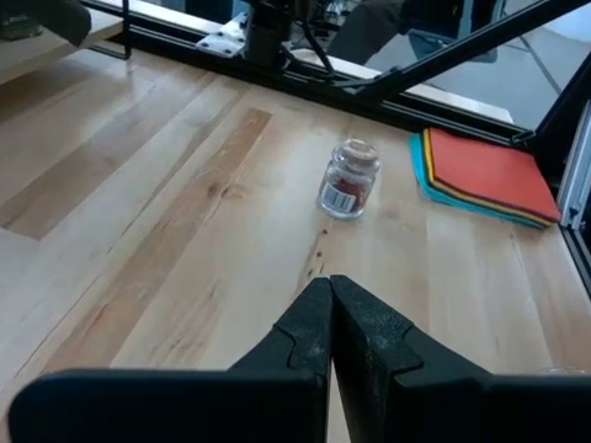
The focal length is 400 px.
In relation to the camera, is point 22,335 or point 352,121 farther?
point 352,121

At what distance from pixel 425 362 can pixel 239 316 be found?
0.201 metres

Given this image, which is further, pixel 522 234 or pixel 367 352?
pixel 522 234

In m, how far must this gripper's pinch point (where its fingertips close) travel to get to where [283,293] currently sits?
0.165

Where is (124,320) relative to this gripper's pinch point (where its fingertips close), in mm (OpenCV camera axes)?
(-108, 38, 121)

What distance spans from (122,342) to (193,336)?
0.129 ft

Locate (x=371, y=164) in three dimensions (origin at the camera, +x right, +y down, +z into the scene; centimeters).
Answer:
(5.9, -4.5, 31.3)

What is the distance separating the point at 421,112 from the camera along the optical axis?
497mm

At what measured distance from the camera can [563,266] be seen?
0.360 meters

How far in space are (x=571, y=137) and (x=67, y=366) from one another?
0.519m

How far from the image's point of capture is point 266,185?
356 mm

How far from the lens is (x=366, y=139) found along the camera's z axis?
45.8 cm

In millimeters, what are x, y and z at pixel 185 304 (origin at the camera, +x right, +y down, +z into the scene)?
(-69, 52, 248)

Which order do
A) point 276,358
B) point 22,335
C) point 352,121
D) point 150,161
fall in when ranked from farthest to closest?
point 352,121 → point 150,161 → point 22,335 → point 276,358

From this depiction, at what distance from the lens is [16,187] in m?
0.290

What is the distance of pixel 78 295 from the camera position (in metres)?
0.236

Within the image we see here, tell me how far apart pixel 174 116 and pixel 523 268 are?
1.187 ft

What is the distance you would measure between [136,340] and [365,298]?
17.9 cm

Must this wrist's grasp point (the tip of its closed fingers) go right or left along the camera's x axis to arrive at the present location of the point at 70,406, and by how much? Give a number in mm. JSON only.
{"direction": "left", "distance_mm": 28}

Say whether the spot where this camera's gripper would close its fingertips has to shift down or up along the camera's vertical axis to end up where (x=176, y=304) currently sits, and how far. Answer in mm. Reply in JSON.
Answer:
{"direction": "down", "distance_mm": 32}

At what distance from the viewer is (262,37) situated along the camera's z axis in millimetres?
472

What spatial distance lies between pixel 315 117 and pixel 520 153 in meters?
0.247

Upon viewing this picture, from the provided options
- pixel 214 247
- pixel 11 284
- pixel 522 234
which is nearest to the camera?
pixel 11 284

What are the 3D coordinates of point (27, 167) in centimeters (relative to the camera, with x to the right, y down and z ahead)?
(-21.1, -4.2, 30.8)

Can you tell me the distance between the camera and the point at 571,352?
0.939ft

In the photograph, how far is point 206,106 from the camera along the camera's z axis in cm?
43.8

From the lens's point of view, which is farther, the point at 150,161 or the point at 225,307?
the point at 150,161
